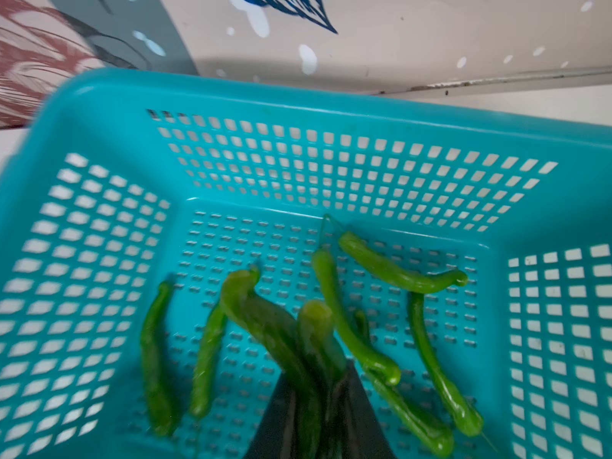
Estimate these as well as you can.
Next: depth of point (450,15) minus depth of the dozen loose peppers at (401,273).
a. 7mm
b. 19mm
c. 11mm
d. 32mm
d
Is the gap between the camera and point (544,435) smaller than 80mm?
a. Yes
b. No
b
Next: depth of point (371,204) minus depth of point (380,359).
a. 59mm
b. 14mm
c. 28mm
c
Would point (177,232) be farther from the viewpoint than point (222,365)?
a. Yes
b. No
a
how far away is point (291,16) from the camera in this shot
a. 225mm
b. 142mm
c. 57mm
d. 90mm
a
